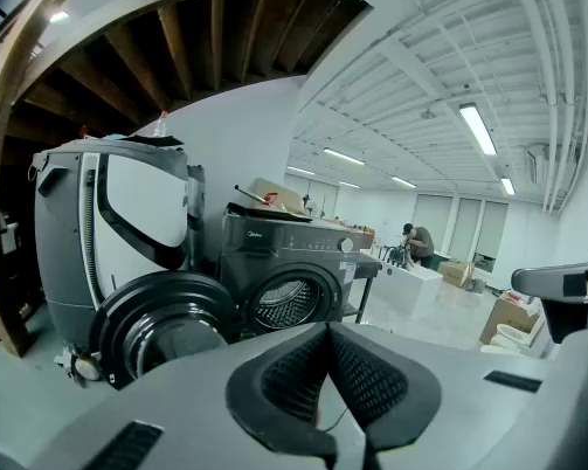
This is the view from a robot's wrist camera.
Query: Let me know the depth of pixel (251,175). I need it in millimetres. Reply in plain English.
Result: Seen from the camera, pixel (251,175) lies at a depth of 2149 millimetres.
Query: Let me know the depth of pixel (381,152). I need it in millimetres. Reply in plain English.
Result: Seen from the camera, pixel (381,152) lies at a depth of 4223 millimetres.
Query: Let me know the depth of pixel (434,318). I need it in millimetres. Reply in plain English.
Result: Seen from the camera, pixel (434,318) lies at a depth of 2145 millimetres.
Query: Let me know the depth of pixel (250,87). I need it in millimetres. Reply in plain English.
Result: Seen from the camera, pixel (250,87) lies at a depth of 1828 millimetres.
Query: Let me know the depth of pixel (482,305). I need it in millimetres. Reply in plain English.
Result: Seen from the camera, pixel (482,305) lies at a depth of 2484 millimetres.
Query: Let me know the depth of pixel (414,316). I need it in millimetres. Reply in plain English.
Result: Seen from the camera, pixel (414,316) lies at a depth of 2210 millimetres.
